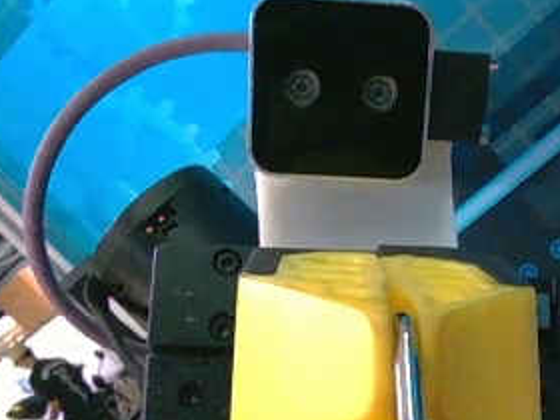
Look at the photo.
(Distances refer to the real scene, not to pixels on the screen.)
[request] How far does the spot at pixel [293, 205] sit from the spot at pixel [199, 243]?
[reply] 79 mm
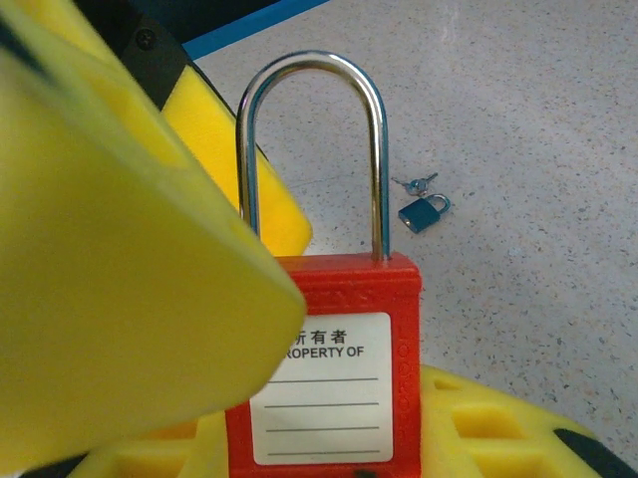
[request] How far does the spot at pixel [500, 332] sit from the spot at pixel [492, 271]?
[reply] 48 mm
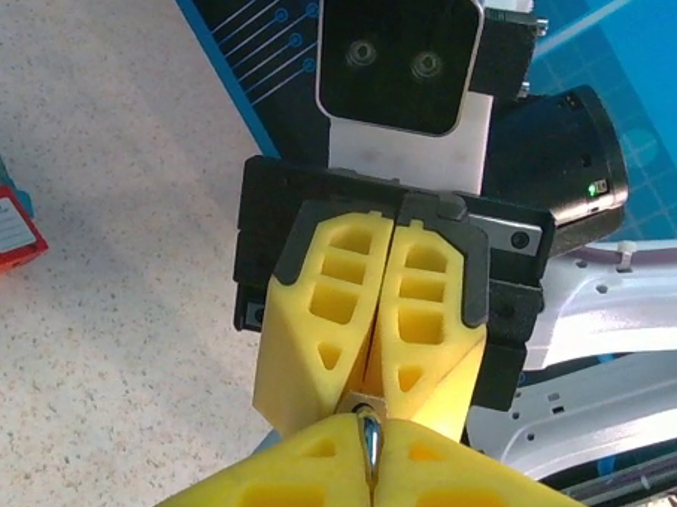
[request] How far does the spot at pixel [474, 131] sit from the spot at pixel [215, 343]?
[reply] 344 mm
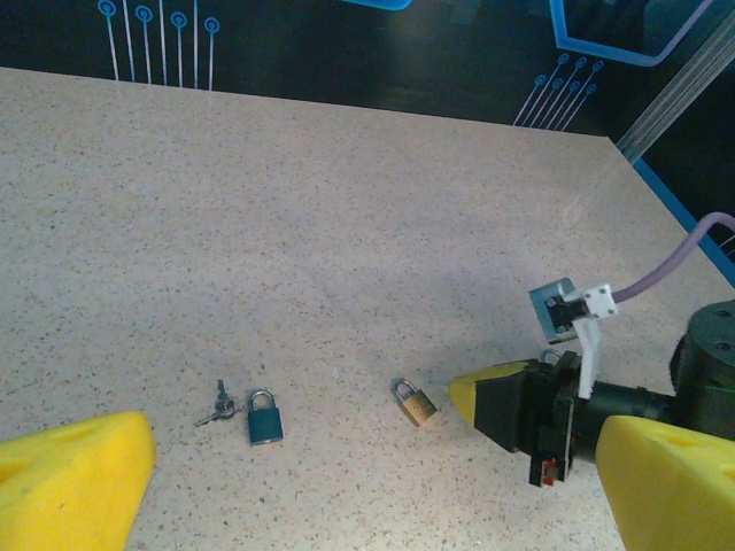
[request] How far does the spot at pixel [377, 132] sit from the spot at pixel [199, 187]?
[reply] 278 mm
